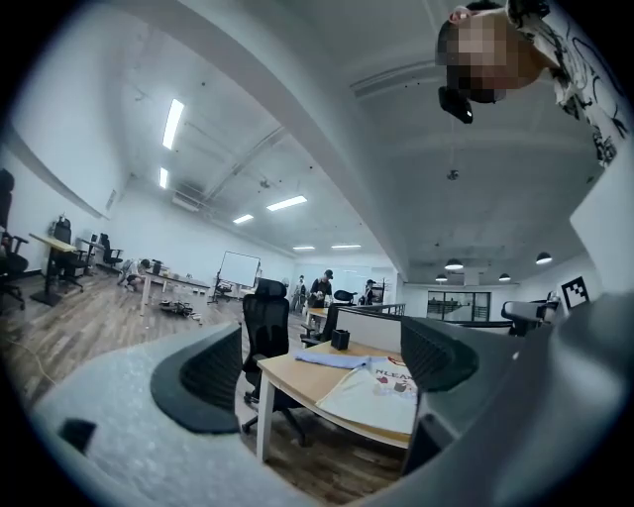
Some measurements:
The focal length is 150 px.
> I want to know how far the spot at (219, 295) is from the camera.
Looks like 4.70 m.
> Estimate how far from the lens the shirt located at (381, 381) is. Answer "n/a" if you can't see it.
It's about 0.51 m away.
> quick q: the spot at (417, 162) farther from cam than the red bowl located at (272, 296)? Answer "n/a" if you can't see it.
n/a
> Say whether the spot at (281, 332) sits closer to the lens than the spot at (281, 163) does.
Yep.
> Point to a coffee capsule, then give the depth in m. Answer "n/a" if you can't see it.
n/a
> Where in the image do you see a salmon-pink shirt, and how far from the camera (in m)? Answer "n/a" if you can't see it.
n/a
